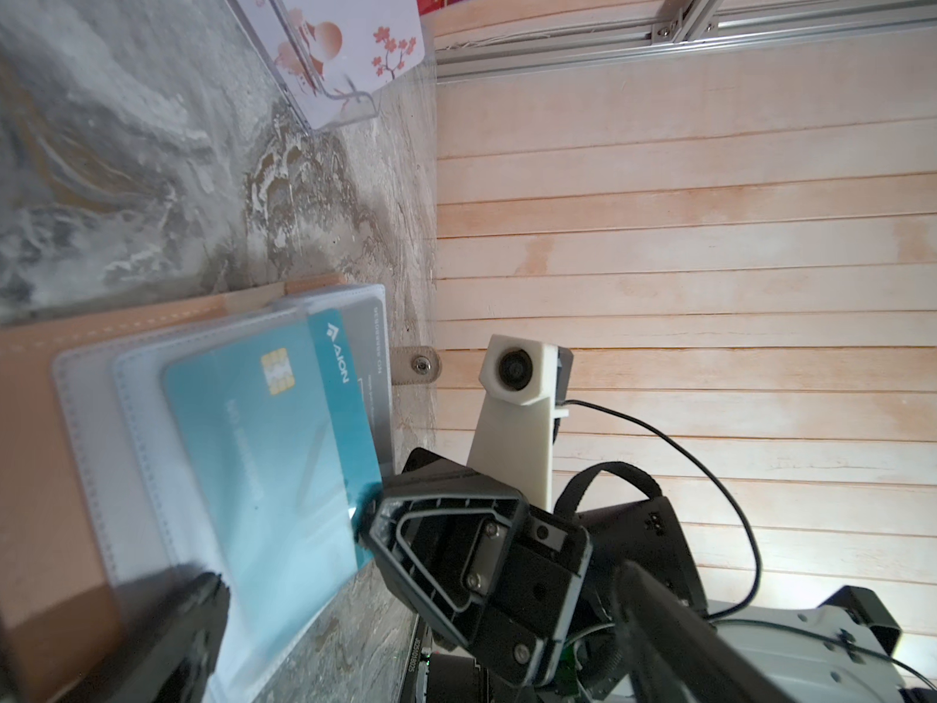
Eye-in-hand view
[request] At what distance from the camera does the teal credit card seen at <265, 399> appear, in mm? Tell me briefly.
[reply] The teal credit card seen at <265, 399> appears at a camera distance of 106 mm.
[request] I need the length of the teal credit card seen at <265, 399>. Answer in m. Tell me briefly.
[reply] The overall length of the teal credit card seen at <265, 399> works out to 0.08 m.
